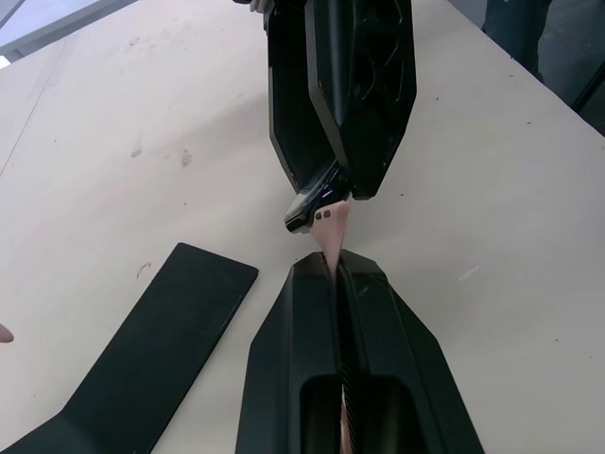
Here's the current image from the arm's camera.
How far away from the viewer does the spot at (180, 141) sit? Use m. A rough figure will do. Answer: 0.29 m
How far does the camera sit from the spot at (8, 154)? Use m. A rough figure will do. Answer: 0.41 m
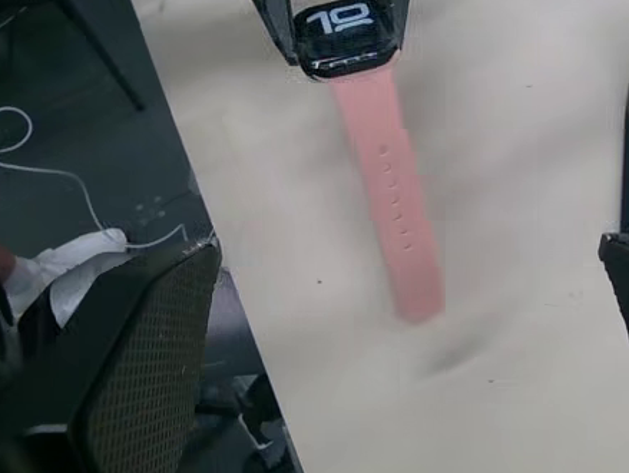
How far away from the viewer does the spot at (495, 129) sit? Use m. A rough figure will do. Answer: 0.30 m
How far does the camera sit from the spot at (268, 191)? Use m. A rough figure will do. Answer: 0.32 m
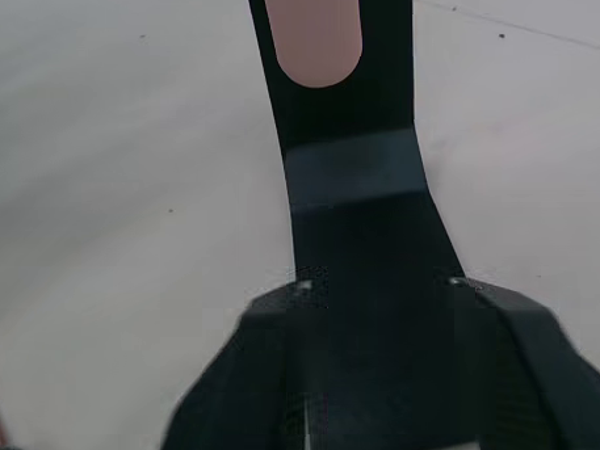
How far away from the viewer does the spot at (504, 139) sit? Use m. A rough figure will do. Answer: 0.21 m
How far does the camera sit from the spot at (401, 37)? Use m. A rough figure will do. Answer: 0.17 m
